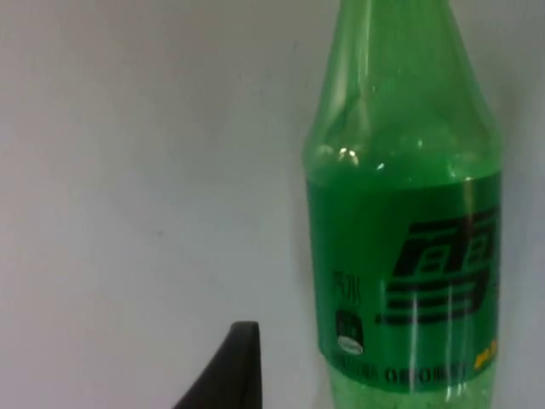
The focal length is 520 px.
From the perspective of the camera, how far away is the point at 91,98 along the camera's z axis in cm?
19.2

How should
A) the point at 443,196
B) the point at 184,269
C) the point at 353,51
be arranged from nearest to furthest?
the point at 443,196 < the point at 353,51 < the point at 184,269

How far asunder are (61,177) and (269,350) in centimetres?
10.7

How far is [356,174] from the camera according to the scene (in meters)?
0.15

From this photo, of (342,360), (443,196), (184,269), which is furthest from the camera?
(184,269)

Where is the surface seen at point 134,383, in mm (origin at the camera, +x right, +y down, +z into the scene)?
(-59, 71, 220)

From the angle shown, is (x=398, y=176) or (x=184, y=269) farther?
(x=184, y=269)

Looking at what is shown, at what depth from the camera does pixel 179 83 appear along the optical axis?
0.628 feet

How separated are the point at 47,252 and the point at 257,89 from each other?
104mm

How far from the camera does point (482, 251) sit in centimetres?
15.0

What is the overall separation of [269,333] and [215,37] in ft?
0.38

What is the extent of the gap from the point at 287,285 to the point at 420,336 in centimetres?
7.1

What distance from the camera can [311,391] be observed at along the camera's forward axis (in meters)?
0.22

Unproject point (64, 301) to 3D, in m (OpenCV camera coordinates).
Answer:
(-0.085, 0.035, 0.211)

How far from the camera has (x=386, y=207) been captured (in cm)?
14.3

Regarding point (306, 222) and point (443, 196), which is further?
point (306, 222)

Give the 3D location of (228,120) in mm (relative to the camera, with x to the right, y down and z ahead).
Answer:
(-18, -35, 195)

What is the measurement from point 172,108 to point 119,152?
26 mm

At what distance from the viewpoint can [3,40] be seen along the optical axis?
187 millimetres

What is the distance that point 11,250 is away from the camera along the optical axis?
206 millimetres

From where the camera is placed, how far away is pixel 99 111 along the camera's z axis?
0.19 metres

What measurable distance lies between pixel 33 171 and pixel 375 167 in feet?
0.43

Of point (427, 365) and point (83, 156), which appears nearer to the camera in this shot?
point (427, 365)
